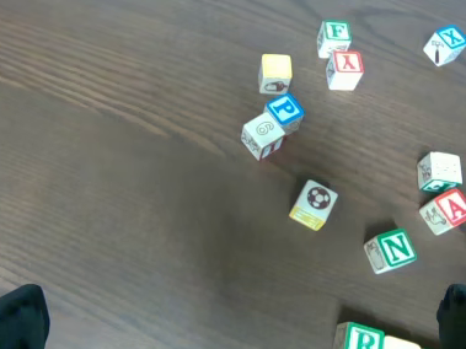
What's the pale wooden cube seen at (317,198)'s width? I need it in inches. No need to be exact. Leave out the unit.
1

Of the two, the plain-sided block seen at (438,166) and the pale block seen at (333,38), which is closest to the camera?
plain-sided block

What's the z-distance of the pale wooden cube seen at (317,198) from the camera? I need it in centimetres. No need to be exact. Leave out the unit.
36

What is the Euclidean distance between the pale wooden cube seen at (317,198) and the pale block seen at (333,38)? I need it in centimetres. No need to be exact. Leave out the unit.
19

